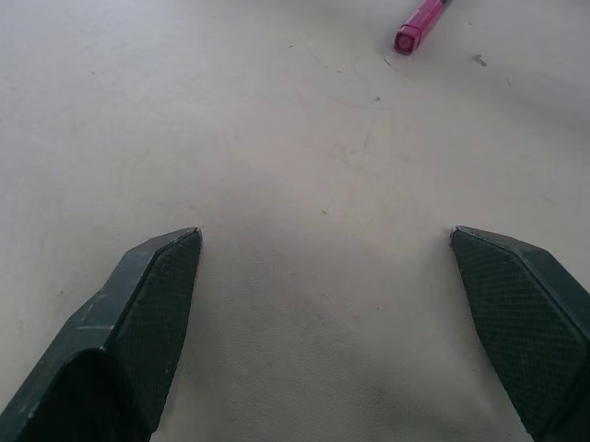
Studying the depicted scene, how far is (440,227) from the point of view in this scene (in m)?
0.11

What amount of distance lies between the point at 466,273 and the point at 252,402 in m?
0.06

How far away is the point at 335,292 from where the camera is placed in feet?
0.32

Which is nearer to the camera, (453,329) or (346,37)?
(453,329)

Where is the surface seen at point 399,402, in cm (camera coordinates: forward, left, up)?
(8.5, -2.4, -4.2)

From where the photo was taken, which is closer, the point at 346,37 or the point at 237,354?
the point at 237,354

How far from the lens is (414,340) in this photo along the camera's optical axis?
9.1 cm

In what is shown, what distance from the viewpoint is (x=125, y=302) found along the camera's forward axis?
0.205 ft

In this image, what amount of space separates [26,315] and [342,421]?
0.08 m

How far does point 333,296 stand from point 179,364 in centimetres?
4.2

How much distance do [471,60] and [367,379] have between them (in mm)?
125

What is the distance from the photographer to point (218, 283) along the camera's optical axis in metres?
0.10

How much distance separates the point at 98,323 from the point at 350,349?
2.25 inches

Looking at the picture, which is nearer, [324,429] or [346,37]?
[324,429]

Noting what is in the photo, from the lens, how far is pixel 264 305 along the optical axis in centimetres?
9.5

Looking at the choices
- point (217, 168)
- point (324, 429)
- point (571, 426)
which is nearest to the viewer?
point (571, 426)

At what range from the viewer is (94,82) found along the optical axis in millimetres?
131

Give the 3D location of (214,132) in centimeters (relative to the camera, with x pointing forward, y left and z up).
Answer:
(12.2, 2.7, 3.1)

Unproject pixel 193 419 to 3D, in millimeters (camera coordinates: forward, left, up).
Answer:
(82, 23, -45)

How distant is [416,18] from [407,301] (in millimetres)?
111

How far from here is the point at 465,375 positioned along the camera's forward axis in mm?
87

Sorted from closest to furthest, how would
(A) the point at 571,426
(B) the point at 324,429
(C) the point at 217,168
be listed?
(A) the point at 571,426
(B) the point at 324,429
(C) the point at 217,168

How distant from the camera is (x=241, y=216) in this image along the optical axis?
0.352ft
